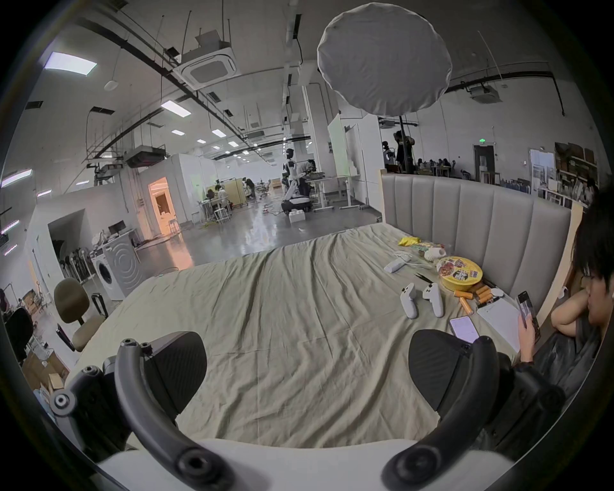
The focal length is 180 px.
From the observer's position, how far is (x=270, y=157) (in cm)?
680.9

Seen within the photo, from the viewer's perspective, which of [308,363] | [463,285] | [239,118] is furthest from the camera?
[239,118]

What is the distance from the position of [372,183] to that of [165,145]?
305.07 inches

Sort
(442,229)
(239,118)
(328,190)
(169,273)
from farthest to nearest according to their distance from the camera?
(239,118), (328,190), (169,273), (442,229)

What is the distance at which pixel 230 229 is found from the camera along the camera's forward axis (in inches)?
171.21

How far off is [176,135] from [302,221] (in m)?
6.857

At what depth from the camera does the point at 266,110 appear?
6266mm

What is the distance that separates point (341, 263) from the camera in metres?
0.844

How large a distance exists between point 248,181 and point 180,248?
4.105 m

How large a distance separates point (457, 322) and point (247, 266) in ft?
3.259

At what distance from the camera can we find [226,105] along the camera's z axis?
5564 mm

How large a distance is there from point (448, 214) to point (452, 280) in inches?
12.69

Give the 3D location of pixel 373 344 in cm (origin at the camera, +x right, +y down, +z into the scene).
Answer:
(17.8, 26.5, 41.9)

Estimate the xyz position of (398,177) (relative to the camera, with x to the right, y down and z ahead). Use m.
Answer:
(0.538, -0.400, 0.931)

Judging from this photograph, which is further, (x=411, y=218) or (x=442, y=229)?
(x=411, y=218)

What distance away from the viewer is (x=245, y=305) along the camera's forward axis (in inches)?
25.94

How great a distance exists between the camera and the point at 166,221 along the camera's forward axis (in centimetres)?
584.0

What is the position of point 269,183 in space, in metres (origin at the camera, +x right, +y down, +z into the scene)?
(-1.529, -2.509, 6.957)

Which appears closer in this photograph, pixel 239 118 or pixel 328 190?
pixel 328 190

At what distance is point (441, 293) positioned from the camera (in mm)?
511

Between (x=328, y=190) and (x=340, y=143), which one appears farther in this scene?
(x=328, y=190)

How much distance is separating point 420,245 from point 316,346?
618 mm

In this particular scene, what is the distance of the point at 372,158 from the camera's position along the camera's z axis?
2.804 meters
